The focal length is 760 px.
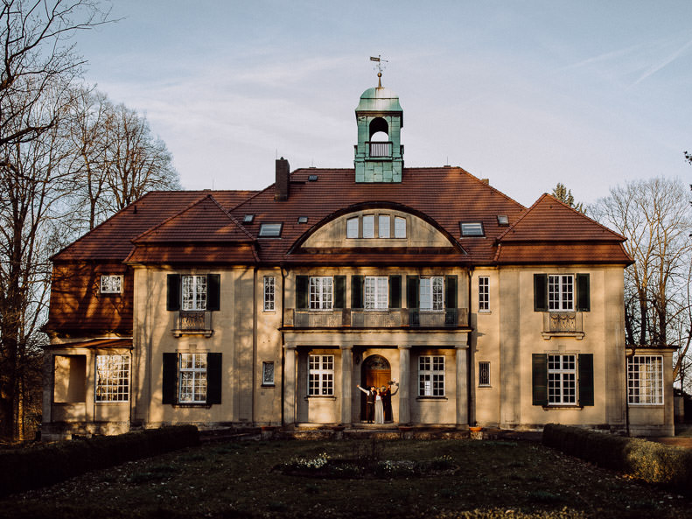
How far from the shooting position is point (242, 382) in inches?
1251

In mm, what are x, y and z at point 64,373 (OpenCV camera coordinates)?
(-12326, 4977, 33630)

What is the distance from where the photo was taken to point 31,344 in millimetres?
24850

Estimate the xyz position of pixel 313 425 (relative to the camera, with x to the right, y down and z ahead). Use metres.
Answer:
(-1.34, 6.89, 31.63)

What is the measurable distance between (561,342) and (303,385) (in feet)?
35.5

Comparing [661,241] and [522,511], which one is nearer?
[522,511]

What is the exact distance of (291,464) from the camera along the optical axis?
2025 cm

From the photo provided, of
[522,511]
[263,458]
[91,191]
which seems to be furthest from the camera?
[91,191]

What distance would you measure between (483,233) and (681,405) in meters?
13.1

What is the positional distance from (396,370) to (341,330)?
319 cm

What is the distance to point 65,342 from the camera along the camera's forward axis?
3407cm

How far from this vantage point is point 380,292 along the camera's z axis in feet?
105

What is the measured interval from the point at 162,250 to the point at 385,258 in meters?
9.40

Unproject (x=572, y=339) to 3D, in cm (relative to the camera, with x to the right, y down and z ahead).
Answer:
(925, 325, 3095)

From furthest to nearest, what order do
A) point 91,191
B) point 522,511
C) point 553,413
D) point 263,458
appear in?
point 91,191
point 553,413
point 263,458
point 522,511

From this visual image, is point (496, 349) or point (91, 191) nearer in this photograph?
point (496, 349)

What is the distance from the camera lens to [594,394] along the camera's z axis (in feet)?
100

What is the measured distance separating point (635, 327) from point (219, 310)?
27.7 m

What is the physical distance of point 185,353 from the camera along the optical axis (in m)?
31.9

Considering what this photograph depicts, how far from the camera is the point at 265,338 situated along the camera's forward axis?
32325 millimetres

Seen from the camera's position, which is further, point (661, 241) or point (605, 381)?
point (661, 241)

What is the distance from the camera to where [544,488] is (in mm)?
16977

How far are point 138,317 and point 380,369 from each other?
10.5m
